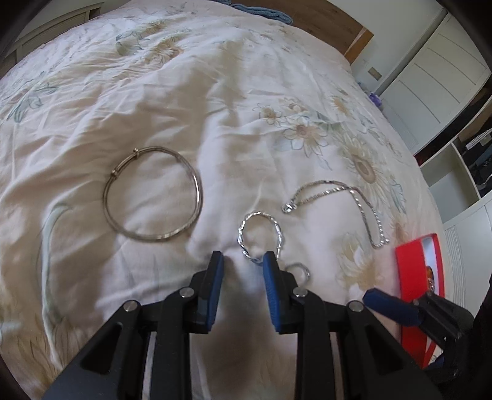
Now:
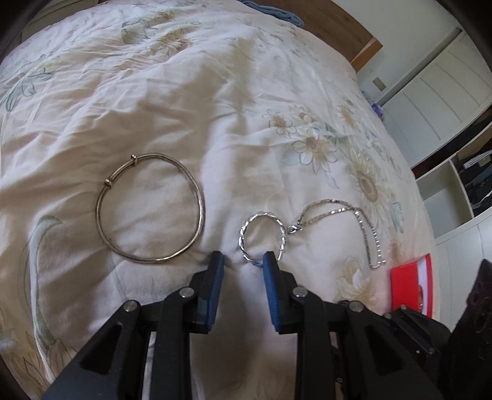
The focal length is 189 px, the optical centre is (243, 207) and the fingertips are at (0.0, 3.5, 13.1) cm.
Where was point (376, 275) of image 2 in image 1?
[380, 254]
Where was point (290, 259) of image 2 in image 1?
[287, 236]
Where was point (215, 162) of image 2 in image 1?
[209, 150]
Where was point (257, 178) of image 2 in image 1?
[249, 163]
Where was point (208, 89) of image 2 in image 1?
[200, 89]
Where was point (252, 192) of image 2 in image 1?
[245, 174]
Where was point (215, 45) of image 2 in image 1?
[205, 50]
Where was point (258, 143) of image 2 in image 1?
[249, 133]
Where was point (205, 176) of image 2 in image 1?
[201, 164]
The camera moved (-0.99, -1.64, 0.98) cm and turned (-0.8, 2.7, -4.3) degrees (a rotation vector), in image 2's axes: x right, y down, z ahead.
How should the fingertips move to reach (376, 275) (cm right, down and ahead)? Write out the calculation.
Same point in image 1: (380, 254)
Lens distortion: too large to triangulate
Depth by eye ≈ 17.3 cm
Right of the camera ≈ 15.8 cm
Down from the camera ≈ 8.1 cm
From the fingertips = (right, down, depth) − fingertips = (15.8, 8.1, 17.3) − (0.0, 3.5, 13.1) = (15.8, 4.6, 4.2) cm
Between the fingers? no
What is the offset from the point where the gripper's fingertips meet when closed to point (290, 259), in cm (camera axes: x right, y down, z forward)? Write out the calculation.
Same point in image 1: (287, 236)
Lens distortion: too large to triangulate
Depth by eye ≈ 13.4 cm
Right of the camera ≈ 3.5 cm
Down from the camera ≈ 3.9 cm
From the fingertips = (right, down, depth) − fingertips = (3.5, 3.9, 13.4) − (0.0, 3.5, 13.1) = (3.5, 0.4, 0.3) cm
Between the fingers? maybe
